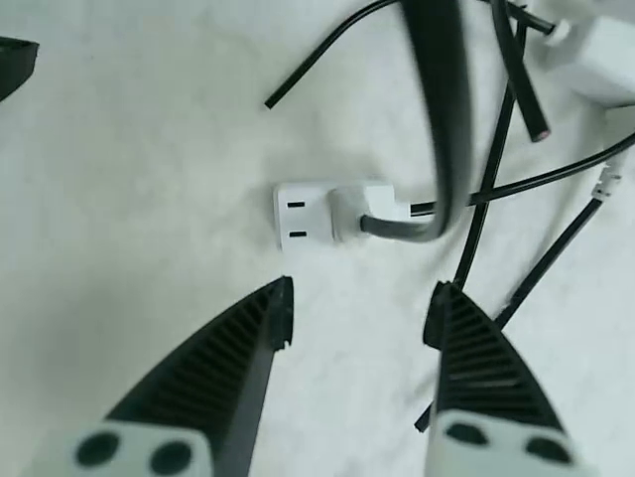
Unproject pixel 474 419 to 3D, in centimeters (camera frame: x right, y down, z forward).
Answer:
(2.6, 3.2, 7.9)

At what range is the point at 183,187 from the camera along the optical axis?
0.636ft

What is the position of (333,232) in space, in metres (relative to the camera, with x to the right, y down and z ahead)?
(0.002, -0.003, 0.175)

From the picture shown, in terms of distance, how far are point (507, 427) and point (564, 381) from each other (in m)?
0.160

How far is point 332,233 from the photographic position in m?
0.176

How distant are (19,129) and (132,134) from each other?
4.8cm

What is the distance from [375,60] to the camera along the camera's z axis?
0.612 ft

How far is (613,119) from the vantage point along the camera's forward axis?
186 mm

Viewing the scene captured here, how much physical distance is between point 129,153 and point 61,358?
0.099m

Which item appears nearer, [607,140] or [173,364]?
[173,364]

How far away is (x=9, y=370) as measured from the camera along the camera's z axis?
206mm

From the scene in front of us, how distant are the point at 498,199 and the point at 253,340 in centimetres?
13.5

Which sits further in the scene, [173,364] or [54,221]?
[54,221]

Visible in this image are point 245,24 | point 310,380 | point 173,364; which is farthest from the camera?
point 310,380

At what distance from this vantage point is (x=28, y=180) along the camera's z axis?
19.3 centimetres

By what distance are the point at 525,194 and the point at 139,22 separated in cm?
17.8

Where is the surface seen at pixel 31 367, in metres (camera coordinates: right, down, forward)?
(-0.136, 0.059, 0.206)

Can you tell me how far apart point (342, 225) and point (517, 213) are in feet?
0.274

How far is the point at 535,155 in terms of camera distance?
19.4 cm

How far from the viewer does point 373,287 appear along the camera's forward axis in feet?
0.663

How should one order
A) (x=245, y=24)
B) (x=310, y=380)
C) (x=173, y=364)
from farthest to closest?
(x=310, y=380)
(x=245, y=24)
(x=173, y=364)

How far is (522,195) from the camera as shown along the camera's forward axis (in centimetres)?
19.6

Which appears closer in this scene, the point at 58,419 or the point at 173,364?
the point at 173,364
